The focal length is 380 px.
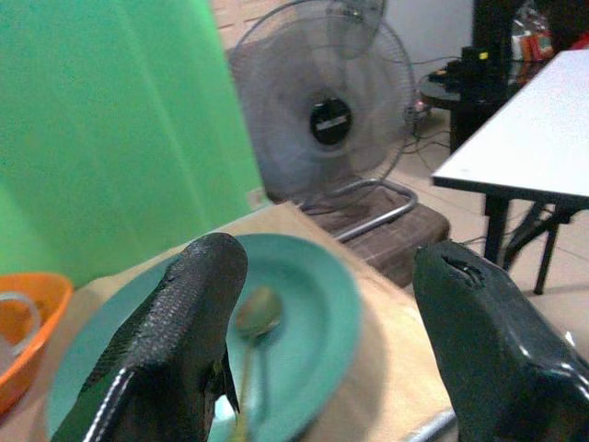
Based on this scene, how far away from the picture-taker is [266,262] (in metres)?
0.340

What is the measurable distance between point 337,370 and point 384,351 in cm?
5.1

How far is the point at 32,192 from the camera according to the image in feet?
1.219

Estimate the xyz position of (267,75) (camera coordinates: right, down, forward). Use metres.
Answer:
(-0.054, -0.271, 0.693)

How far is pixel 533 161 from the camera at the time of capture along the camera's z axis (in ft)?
1.491

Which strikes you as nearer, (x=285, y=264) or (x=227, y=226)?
(x=285, y=264)

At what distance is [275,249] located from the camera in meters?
0.343

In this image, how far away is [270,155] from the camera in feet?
2.456

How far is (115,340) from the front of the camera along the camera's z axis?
61mm

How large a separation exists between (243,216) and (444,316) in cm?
41.3

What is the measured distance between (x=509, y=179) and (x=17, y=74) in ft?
1.669

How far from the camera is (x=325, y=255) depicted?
314mm

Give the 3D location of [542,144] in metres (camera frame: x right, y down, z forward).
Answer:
(0.317, -0.103, 0.485)

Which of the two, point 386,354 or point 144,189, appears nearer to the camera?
point 386,354

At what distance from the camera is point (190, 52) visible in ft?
1.271

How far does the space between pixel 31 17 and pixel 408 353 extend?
41.0 cm
